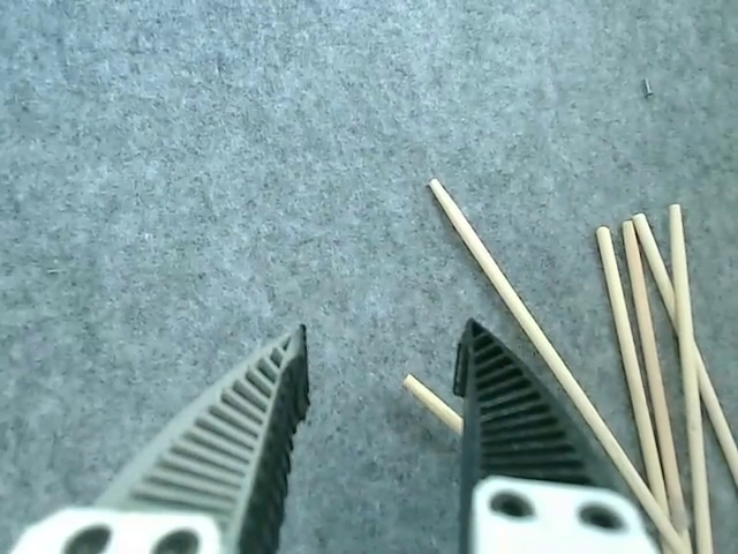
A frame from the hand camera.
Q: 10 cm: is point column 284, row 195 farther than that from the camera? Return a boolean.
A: True
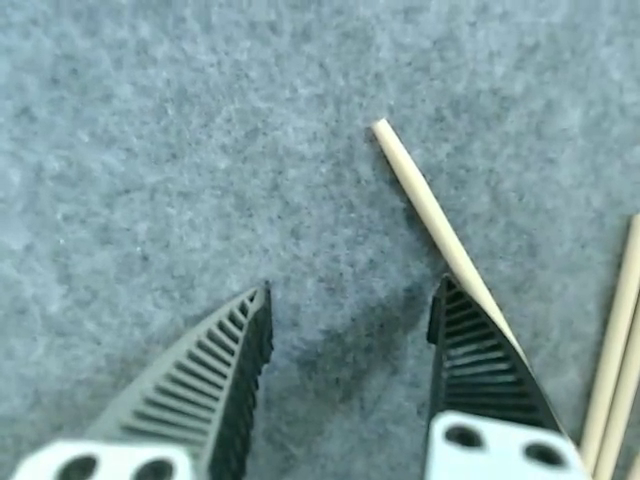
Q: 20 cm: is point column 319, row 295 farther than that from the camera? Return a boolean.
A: False
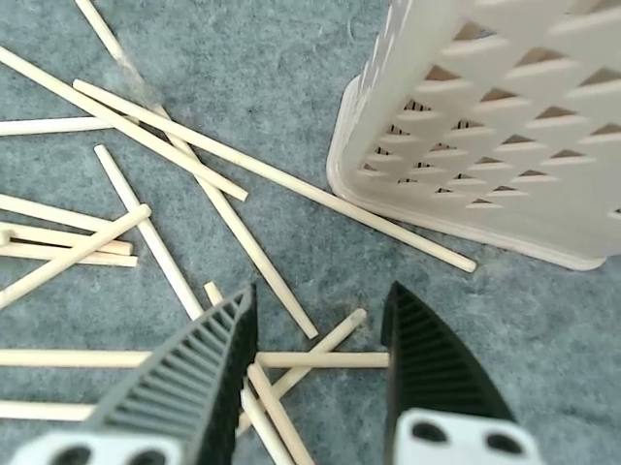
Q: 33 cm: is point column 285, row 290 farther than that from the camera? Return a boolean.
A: False
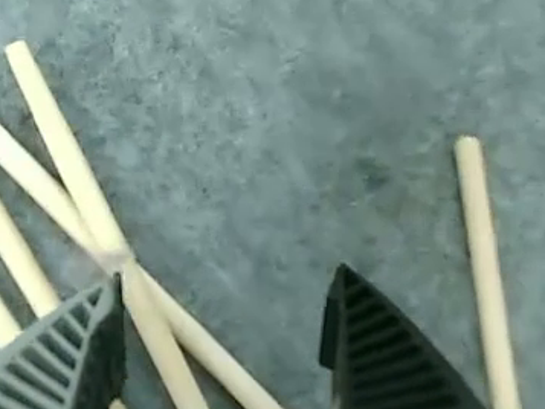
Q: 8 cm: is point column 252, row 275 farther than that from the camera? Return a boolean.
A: True
